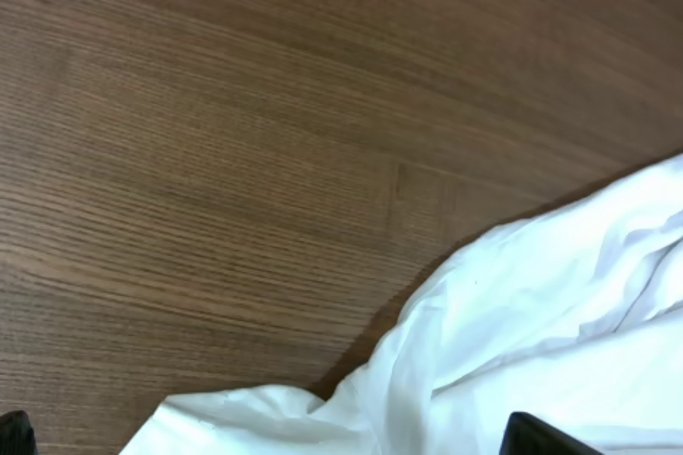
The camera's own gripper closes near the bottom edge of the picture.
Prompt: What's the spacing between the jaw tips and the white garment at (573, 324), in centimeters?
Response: 23.5

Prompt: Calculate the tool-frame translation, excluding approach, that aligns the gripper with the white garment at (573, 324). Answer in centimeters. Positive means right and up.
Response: [16.6, -7.2]

